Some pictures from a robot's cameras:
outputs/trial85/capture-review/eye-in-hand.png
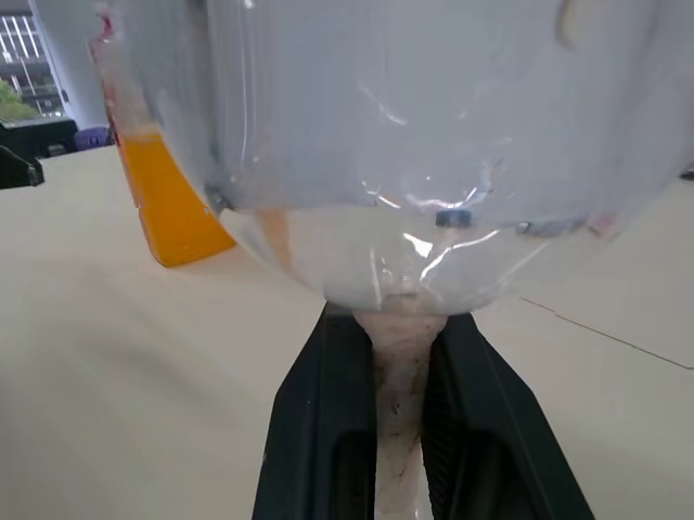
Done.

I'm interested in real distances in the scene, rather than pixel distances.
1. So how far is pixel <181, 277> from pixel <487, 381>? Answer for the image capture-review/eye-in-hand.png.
around 9.7 inches
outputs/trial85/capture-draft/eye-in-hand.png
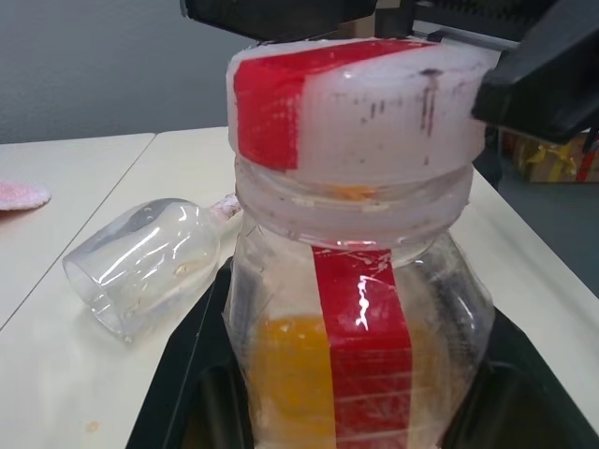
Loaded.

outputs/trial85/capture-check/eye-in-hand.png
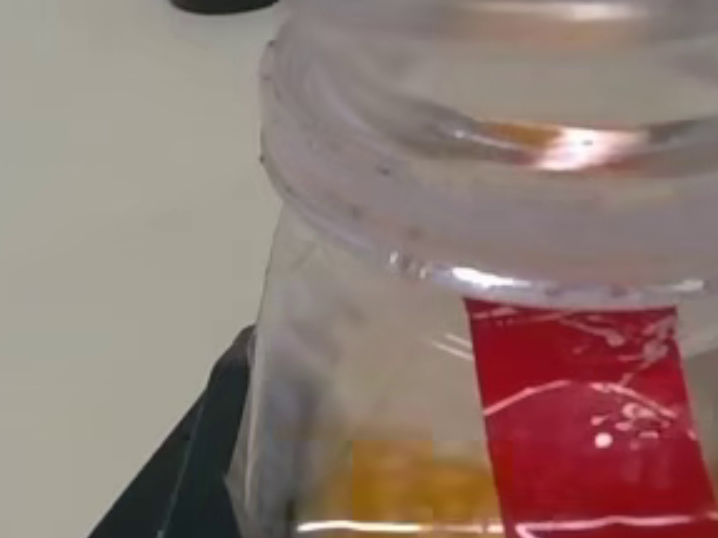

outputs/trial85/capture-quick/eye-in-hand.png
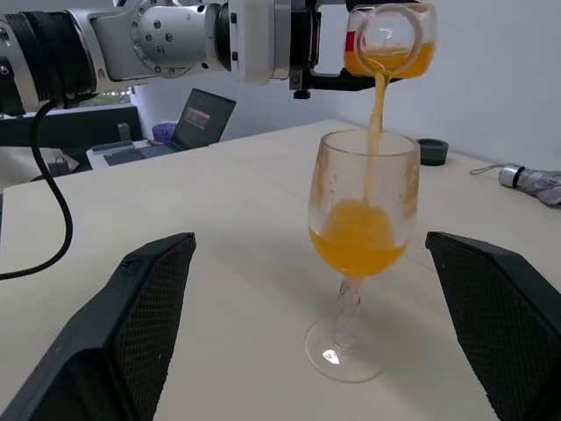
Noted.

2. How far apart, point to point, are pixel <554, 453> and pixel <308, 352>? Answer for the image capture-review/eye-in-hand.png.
around 1.5 inches
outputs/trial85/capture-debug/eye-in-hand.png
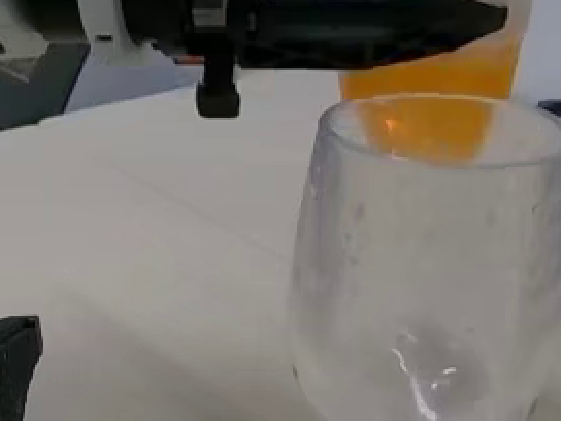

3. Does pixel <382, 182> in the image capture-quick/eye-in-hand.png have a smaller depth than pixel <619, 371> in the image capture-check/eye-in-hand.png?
no
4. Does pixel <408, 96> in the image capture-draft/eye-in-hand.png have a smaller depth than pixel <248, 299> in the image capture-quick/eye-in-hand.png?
yes
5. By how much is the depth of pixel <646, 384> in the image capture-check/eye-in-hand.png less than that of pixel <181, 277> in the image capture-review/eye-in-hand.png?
8.3 inches
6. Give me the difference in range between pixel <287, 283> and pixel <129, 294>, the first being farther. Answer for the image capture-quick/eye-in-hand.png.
around 11.1 inches
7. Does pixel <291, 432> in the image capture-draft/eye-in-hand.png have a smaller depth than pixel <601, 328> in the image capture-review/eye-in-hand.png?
yes
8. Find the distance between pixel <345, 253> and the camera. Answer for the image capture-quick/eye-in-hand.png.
around 8.4 inches
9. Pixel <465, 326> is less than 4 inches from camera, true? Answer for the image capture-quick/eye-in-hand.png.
yes
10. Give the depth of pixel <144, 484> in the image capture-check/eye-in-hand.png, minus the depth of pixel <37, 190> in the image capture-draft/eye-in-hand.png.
-12.6 inches
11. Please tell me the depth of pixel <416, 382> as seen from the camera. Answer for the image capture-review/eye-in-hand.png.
around 2.8 inches
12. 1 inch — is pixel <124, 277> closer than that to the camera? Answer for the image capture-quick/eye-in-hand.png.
no
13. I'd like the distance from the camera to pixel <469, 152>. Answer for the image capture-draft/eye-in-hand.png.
around 2.3 inches
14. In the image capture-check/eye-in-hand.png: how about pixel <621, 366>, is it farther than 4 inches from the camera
no
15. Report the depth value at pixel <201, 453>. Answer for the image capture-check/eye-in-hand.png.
around 2.9 inches
